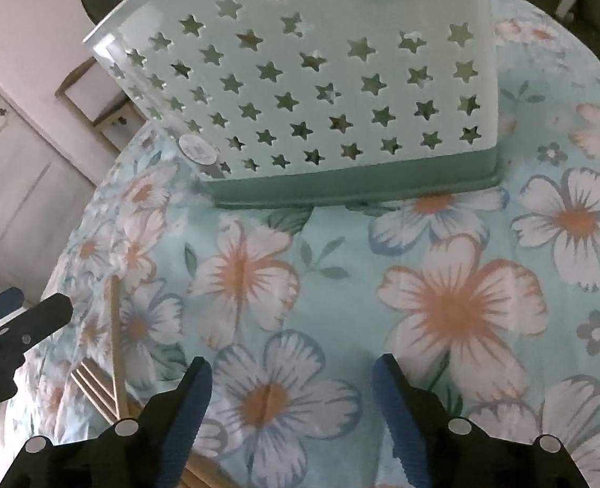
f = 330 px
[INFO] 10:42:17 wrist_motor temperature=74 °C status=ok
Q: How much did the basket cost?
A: I can't tell from the photo what the basket cost.
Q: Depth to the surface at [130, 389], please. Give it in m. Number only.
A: 0.150
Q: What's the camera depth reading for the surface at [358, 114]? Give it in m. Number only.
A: 0.127
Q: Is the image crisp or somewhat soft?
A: The image looks somewhat soft and grainy, with fine details slightly smeared.
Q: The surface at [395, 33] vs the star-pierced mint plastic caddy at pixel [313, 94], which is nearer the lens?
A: surface at [395, 33]
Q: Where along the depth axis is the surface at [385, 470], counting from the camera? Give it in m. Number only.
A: 0.089
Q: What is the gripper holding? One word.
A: Nothing
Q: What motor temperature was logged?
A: The logged wrist motor temperature was 74 °C.
